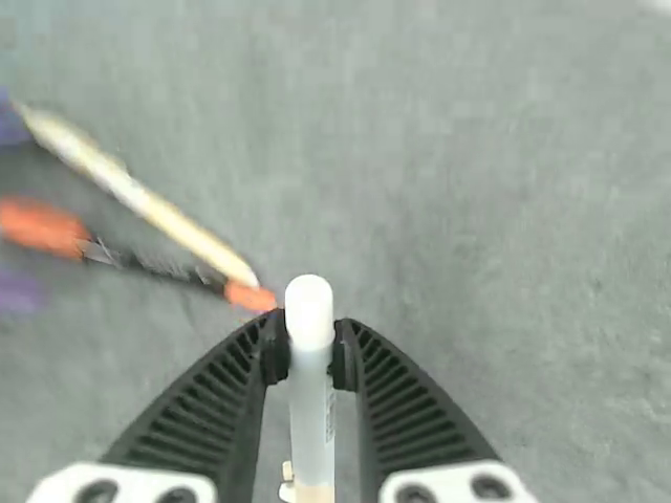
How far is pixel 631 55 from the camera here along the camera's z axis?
1.255 ft

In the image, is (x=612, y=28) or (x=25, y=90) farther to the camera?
(x=612, y=28)

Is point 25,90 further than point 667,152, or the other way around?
point 667,152

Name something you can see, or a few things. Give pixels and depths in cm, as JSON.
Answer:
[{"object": "white pen", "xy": [308, 309], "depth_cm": 12.1}, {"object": "orange-ended pen", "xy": [136, 263], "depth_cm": 25.6}, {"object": "yellow pen", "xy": [136, 194], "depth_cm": 25.9}]

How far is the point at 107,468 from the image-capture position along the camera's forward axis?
7.5 cm

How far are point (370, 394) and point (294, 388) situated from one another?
36 millimetres

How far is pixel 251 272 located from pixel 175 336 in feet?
0.169

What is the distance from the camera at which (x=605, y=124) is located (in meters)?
0.359

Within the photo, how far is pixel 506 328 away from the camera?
0.296 meters

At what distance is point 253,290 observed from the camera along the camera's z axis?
0.845 feet

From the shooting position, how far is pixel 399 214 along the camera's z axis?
29.9 centimetres

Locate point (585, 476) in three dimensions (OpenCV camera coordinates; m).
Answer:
(0.152, 0.136, 0.283)

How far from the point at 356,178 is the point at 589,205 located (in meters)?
0.171

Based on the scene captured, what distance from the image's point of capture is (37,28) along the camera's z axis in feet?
0.915

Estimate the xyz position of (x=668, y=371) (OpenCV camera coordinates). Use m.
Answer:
(0.227, 0.084, 0.319)

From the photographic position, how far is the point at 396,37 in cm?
33.2

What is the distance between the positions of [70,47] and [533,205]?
307mm

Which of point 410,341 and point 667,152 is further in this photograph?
point 667,152
